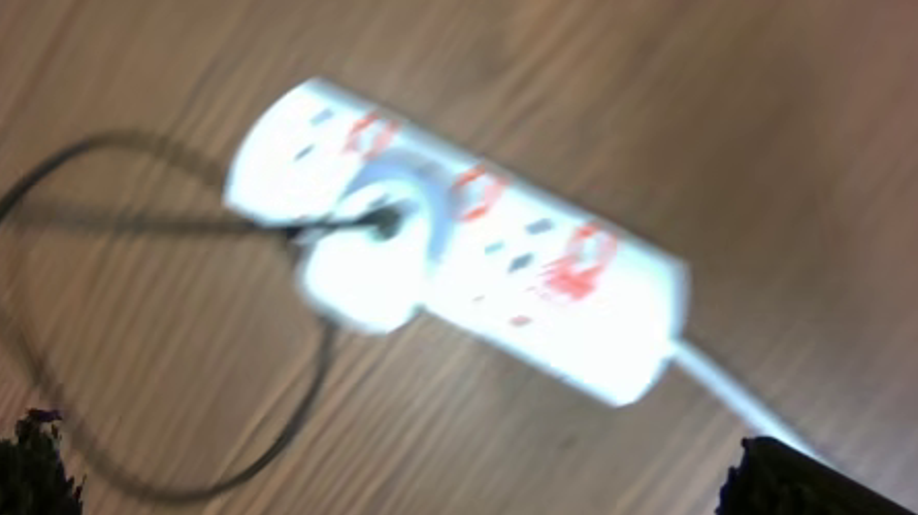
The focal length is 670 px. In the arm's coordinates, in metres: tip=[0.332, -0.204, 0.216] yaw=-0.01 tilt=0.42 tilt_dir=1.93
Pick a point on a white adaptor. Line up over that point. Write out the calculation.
White adaptor: pixel (498, 258)
Going straight down, the gripper lands at: (488, 286)
Gap right in the image ≈ 0.004 m
Gap up in the image ≈ 0.013 m
Image right, in the arm's axes = (cos(yaw), sin(yaw)) = (cos(-0.01), sin(-0.01)) = (1.000, -0.010)
Image up, in the arm's axes = (-sin(yaw), cos(yaw)) = (0.010, 1.000)
Move = gap right × image right + gap up × image up = 0.004 × (1.000, -0.010) + 0.013 × (0.010, 1.000) = (0.004, 0.013) m
Goal = tip + move = (0.332, -0.204) + (0.004, 0.013) = (0.336, -0.191) m
Length of the move = √(0.004² + 0.013²) = 0.014 m
Lined up before moving (within 0.02 m)? 0.014 < 0.02, so yes
